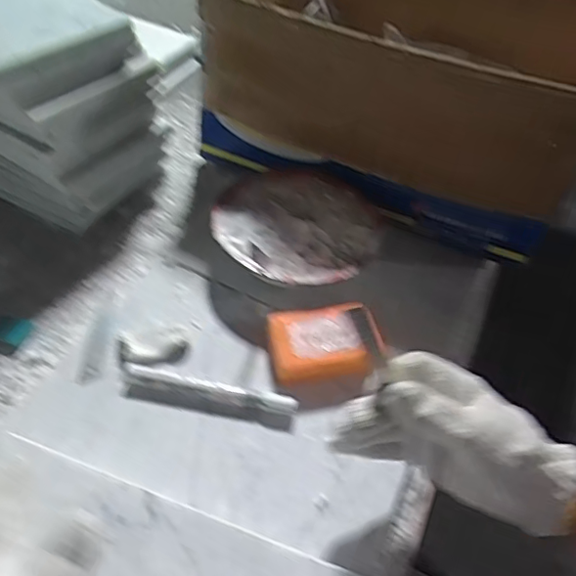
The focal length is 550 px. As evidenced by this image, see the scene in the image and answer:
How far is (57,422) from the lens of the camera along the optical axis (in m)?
0.44

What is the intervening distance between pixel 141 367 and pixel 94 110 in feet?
0.83

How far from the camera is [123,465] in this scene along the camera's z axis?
427 mm

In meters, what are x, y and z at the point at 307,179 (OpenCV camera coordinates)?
(0.021, -0.117, 0.594)

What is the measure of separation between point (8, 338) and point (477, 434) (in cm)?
40.4

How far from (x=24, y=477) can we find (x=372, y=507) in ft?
0.81

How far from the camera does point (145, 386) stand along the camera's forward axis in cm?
46.4

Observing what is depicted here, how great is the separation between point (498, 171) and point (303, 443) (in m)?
0.32

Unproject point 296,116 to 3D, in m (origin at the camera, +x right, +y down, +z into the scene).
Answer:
(0.010, -0.188, 0.607)

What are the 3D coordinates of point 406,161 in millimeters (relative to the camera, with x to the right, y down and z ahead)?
(125, -133, 583)

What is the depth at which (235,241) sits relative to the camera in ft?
1.73

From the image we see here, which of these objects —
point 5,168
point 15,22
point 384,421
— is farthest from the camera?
point 5,168

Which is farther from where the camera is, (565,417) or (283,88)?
(565,417)

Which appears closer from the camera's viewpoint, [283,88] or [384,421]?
[384,421]

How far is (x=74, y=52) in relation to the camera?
1.618ft

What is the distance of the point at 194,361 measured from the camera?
489 mm

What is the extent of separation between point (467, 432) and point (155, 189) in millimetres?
468

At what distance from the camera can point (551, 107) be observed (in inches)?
18.83

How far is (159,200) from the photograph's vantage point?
2.124ft

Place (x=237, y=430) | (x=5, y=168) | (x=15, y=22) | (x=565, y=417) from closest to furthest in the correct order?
(x=237, y=430) → (x=15, y=22) → (x=5, y=168) → (x=565, y=417)

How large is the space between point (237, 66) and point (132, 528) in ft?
1.52

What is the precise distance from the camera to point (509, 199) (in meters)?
0.58

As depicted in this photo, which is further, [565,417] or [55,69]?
[565,417]
